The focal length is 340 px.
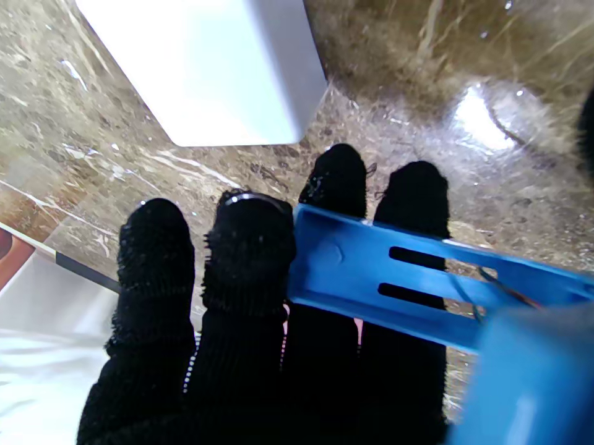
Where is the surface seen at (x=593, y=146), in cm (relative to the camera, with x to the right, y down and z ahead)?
(9.7, -2.5, 10.6)

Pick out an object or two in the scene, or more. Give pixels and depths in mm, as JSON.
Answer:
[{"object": "washed-out white block", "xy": [203, 68], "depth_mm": 99}]

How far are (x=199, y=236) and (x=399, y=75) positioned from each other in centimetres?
20.2

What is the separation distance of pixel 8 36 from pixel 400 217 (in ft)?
0.65

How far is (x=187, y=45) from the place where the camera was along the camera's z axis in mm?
95

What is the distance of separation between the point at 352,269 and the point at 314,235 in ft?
0.05

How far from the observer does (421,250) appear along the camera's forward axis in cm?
9.3

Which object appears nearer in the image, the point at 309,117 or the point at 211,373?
the point at 211,373

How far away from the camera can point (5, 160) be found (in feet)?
0.93

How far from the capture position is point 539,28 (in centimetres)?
8.7

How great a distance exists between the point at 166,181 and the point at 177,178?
12 mm

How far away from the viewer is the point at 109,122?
18.8cm

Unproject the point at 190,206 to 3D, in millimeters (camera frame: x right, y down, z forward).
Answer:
(-72, -11, 234)

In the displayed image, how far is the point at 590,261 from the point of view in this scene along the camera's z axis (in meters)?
0.14

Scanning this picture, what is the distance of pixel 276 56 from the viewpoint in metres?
0.09

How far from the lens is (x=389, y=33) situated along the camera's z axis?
10.1cm

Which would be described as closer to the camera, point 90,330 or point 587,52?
point 587,52

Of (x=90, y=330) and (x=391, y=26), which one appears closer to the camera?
(x=391, y=26)
